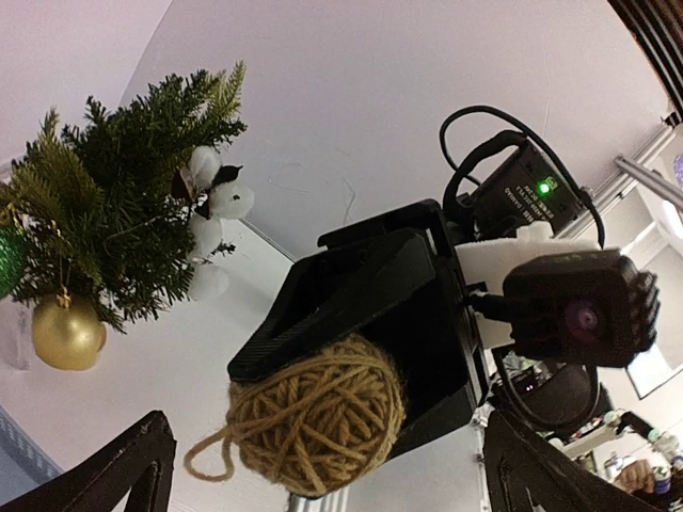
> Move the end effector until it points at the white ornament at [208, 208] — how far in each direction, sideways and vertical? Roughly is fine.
left: 9 cm; up: 1 cm
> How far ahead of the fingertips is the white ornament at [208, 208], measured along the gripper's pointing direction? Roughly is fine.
18 cm
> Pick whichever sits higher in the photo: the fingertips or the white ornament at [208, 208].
the white ornament at [208, 208]
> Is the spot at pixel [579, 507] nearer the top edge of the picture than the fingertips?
no
